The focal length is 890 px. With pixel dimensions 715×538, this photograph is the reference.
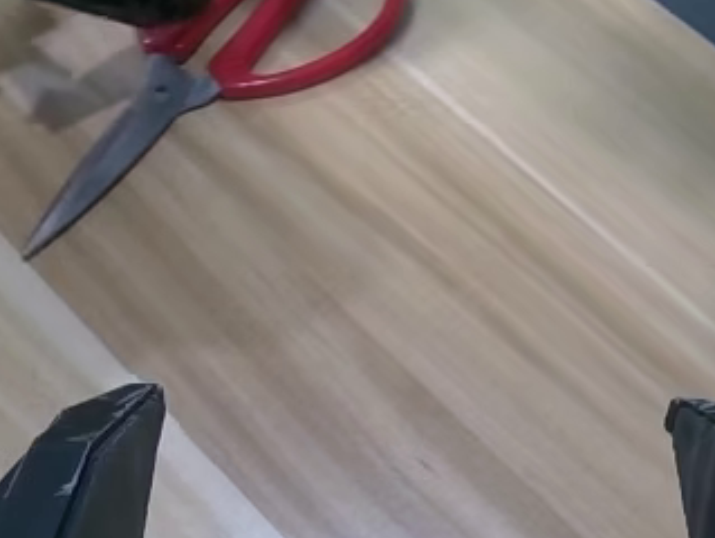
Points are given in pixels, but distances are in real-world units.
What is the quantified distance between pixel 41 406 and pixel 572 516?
0.138 meters

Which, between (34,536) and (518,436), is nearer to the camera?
(34,536)

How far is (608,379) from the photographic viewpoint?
242 mm

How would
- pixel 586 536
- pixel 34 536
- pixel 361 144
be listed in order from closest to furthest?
pixel 34 536
pixel 586 536
pixel 361 144

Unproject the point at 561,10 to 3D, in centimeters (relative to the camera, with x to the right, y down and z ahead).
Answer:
(7.2, -9.0, 32.3)

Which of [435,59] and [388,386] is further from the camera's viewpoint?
[435,59]

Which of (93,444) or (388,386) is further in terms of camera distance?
(388,386)

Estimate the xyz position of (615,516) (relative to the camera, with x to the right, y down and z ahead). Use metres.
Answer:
(0.065, 0.063, 0.220)

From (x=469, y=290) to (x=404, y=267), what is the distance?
2.0 cm

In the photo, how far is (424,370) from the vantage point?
23.9 cm

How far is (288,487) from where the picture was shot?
21.7 cm

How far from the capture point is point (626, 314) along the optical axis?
254 mm

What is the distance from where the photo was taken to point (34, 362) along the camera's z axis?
23.0cm

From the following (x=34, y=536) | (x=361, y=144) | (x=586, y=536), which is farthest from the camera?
(x=361, y=144)

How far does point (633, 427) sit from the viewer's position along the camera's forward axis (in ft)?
0.770

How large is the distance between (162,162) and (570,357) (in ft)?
0.435

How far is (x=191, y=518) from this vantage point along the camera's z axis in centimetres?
21.1

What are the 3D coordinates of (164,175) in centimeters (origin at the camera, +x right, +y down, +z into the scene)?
(-5.7, -2.7, 26.8)

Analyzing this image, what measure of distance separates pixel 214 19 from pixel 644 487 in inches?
7.84

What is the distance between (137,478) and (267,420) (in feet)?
0.369

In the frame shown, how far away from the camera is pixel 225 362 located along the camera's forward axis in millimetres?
235

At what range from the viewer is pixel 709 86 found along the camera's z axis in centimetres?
30.9

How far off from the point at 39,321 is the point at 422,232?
111 mm
